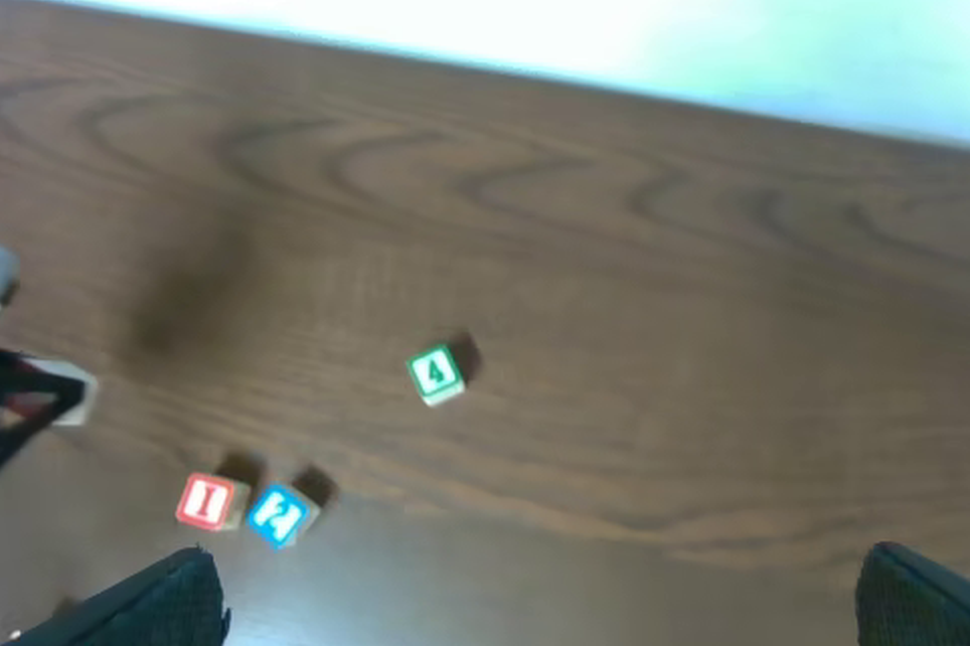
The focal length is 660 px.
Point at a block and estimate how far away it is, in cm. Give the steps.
Location: (216, 498)
Edge pixels: (184, 493), (243, 512)
Apparent span = √((243 − 184)² + (512 − 493)²) = 62 px
Physical span ≈ 3.9 cm
Depth = focal length × physical span ÷ apparent span = 660 × 3.9 ÷ 62 = 41.5 cm
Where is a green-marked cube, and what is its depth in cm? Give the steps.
Location: (435, 371)
Edge pixels: (424, 352), (448, 399)
Apparent span = √((448 − 424)² + (399 − 352)²) = 53 px
Physical span ≈ 3.6 cm
Depth = focal length × physical span ÷ apparent span = 660 × 3.6 ÷ 53 = 44.8 cm
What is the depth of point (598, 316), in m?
0.486
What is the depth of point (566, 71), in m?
0.534
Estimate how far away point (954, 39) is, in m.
0.455
